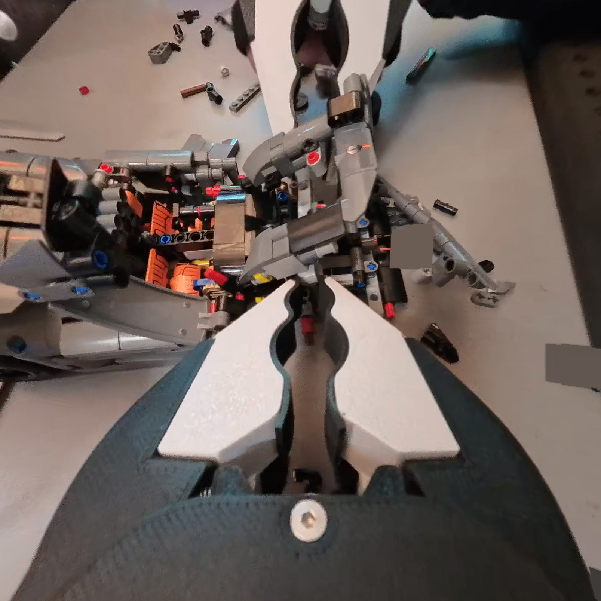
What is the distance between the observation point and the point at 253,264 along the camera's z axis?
0.133 meters

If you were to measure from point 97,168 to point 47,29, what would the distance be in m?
0.348

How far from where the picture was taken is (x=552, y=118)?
8.73 inches

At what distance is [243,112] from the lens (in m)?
0.272

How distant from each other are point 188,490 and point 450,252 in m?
0.144

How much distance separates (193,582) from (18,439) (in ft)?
0.608

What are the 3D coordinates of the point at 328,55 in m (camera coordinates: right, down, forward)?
(0.018, -0.153, 0.196)

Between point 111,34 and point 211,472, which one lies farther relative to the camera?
point 111,34

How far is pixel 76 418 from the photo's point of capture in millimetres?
166

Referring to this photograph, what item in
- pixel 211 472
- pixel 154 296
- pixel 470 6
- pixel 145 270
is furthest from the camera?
pixel 470 6

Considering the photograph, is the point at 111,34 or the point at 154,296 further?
the point at 111,34

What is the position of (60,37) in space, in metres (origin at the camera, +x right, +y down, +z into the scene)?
(-0.264, -0.288, 0.355)

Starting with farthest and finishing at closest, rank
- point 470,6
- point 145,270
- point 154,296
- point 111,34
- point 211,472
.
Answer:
1. point 111,34
2. point 470,6
3. point 145,270
4. point 154,296
5. point 211,472

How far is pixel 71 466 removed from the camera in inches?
6.12

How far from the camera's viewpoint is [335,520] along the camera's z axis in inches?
1.88

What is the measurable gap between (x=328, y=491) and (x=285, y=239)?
120 millimetres

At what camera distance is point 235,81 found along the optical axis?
11.56 inches

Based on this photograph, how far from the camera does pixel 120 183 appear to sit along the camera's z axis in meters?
0.176

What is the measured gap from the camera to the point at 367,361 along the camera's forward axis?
85 millimetres

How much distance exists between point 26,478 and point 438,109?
1.210ft

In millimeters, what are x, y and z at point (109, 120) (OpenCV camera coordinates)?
(-169, -159, 281)

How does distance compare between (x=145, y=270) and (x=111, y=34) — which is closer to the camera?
(x=145, y=270)

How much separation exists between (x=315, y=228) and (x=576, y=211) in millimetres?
183
